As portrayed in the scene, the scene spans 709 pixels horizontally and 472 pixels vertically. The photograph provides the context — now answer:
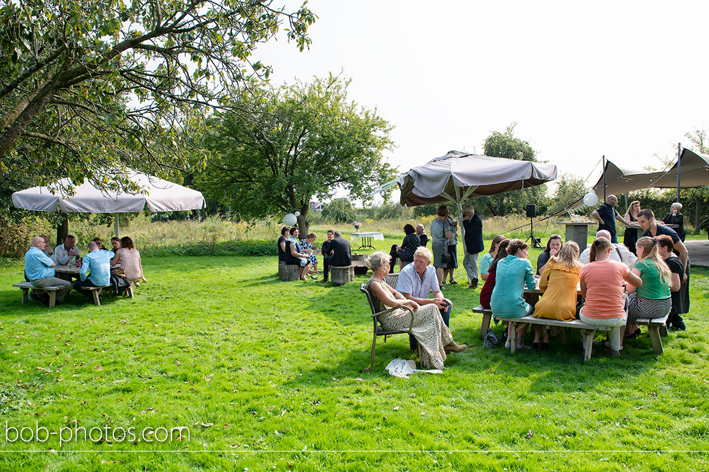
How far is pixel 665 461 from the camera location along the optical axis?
9.55 feet

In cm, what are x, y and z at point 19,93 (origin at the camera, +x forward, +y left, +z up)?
(634, 503, 214)

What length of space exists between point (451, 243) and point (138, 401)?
7.15 metres

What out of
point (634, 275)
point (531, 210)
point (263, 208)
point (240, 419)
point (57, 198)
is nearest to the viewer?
point (240, 419)

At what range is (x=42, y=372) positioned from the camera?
183 inches

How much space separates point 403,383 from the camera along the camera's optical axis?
4379 mm

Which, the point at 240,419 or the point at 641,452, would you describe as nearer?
the point at 641,452

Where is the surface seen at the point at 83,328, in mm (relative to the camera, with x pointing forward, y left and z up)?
(6504, 4182, -1434)

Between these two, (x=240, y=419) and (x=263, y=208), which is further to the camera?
(x=263, y=208)

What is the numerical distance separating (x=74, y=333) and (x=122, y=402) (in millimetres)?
3022

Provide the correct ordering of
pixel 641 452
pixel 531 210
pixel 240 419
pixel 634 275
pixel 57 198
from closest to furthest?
pixel 641 452, pixel 240 419, pixel 634 275, pixel 57 198, pixel 531 210

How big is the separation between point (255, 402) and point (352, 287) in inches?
236

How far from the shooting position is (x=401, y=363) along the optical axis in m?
4.84

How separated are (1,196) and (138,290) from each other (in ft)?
31.6

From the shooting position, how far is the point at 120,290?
880cm

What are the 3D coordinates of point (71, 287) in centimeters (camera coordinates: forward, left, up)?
(844, 566, -102)

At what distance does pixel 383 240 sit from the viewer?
23.5 metres

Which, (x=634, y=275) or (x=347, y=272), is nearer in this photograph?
(x=634, y=275)

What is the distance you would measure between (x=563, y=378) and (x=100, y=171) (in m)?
6.33

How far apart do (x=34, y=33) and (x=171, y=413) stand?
377 centimetres

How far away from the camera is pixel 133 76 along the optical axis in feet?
16.5

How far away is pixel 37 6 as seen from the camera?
409cm

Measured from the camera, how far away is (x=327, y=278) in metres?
10.9
